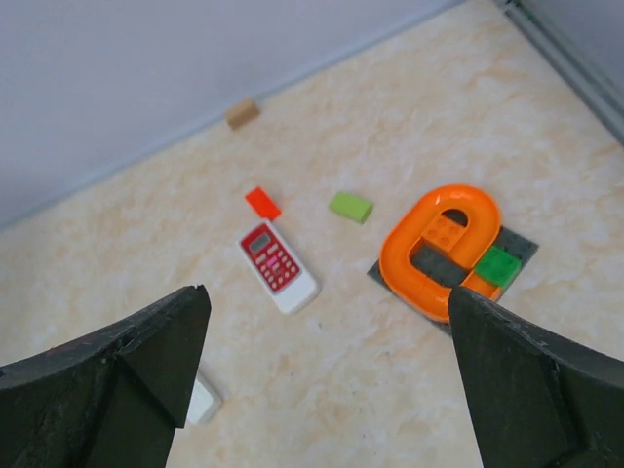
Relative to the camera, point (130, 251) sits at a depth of 25.5 inches.
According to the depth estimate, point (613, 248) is 15.4 inches from the camera.
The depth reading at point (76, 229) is 28.3 inches.
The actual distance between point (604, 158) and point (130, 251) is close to 25.0 inches.
